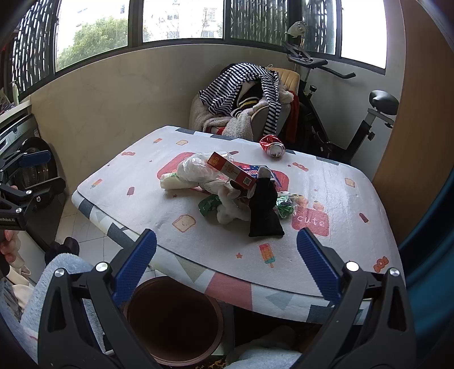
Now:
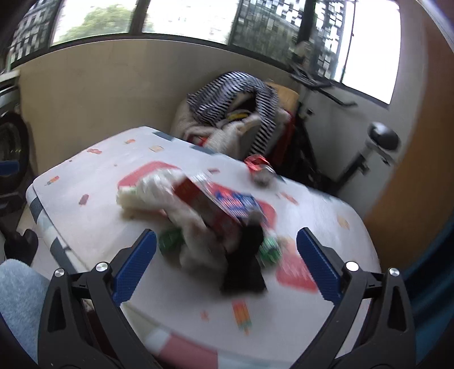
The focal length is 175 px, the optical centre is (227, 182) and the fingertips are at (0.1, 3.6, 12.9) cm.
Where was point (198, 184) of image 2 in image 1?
[224, 157]
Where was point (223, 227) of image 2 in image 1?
[244, 182]
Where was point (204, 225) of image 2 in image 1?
[231, 187]
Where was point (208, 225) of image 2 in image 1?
[235, 185]
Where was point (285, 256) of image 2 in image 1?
[298, 210]
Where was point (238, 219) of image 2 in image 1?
[254, 176]
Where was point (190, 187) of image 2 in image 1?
[219, 159]
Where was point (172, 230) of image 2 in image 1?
[208, 198]
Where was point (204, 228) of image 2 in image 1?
[232, 189]
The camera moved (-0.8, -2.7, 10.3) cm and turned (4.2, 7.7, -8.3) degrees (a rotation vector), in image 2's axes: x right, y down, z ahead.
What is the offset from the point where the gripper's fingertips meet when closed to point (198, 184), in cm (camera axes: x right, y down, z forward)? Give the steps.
Same point in image 1: (224, 157)
Lens distortion: too large to triangulate
Depth ≈ 19.1 cm
Right of the camera = (x − centre x) × depth / focal length = (198 − 227) × 19.1 / 175 = -3.2 cm
Down from the camera = (y − centre y) × depth / focal length = (184 − 182) × 19.1 / 175 = 0.2 cm
Offset = (right, down, depth) − fingertips = (-3.2, 0.2, 19.1) − (0.1, 3.6, 12.9) = (-3.3, -3.4, 6.2) cm
Would the fingertips close on that exact spot? no
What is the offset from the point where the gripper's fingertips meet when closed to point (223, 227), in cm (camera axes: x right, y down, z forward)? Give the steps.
Same point in image 1: (244, 182)
Lens distortion: small
Corrected for the turn = (244, 182) rotated by (-4.2, -7.7, 8.3) degrees = (219, 196)
Parallax in y = 196 − 227 = -31 px
Pixels from centre = 196 − 182 = 14 px
Depth = (focal length × move down − pixels from centre × move ahead) / parallax = (175 × (-2.7) − 14 × 10.3) / (-31) = (-472.5 − 144.2) / (-31) = -616.7 / (-31) = 19.9 cm
Right of the camera ≈ -0.4 cm
Down from the camera ≈ 5.3 cm
Offset = (right, down, depth) − fingertips = (-0.4, 5.3, 19.9) − (0.1, 3.6, 12.9) = (-0.5, 1.7, 7.0) cm
Would the fingertips close on that exact spot? no
